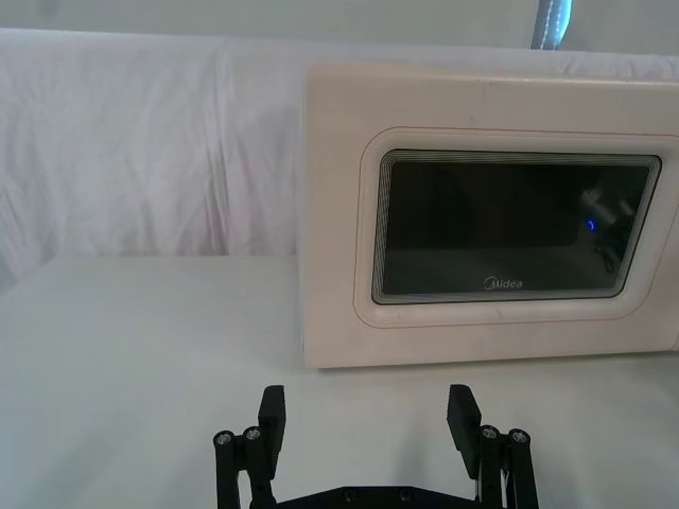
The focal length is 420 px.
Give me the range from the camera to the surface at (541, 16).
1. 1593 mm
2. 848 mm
2. 848 mm

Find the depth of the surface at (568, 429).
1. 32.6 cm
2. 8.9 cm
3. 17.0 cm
1. 32.6 cm

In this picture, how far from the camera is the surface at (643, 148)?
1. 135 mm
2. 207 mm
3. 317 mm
3. 317 mm

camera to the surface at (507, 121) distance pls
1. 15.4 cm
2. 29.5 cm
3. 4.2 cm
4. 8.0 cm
2. 29.5 cm

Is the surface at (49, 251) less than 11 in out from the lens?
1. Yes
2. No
2. No

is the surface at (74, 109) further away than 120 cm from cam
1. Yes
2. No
2. No

